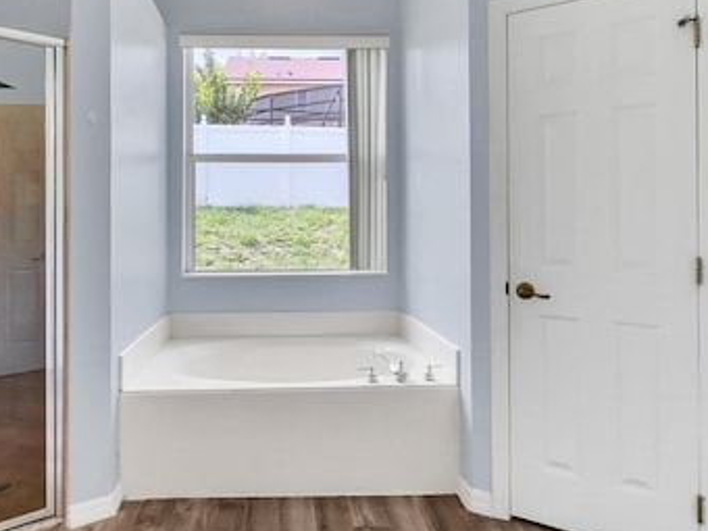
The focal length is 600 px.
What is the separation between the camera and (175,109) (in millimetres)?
3624

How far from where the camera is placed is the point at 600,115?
2.33 m

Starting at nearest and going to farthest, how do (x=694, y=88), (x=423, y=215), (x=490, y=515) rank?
1. (x=694, y=88)
2. (x=490, y=515)
3. (x=423, y=215)

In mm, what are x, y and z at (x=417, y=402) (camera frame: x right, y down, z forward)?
(266, 600, 2781)

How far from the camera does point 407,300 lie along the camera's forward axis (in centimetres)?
379

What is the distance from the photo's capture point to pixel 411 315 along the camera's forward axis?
3696mm

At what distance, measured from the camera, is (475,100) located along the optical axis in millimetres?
2539

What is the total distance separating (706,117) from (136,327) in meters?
2.51

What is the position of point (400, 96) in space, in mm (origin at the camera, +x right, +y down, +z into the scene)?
(283, -1072, 3785)

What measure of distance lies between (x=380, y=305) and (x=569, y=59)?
6.50ft

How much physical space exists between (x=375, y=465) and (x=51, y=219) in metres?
1.75

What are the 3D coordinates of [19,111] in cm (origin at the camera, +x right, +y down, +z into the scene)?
(-132, -61, 221)

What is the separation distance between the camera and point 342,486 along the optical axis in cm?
277

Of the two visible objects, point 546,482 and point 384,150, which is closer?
point 546,482

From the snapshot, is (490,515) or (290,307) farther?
(290,307)

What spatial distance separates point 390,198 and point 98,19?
6.92ft

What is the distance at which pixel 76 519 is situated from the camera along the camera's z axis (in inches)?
94.1

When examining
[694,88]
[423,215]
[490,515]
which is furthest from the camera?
[423,215]

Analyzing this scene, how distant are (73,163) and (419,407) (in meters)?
1.81

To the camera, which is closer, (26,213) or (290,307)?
(26,213)

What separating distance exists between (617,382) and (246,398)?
147 cm

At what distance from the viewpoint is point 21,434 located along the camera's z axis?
2.33 meters

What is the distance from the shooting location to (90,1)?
7.48ft
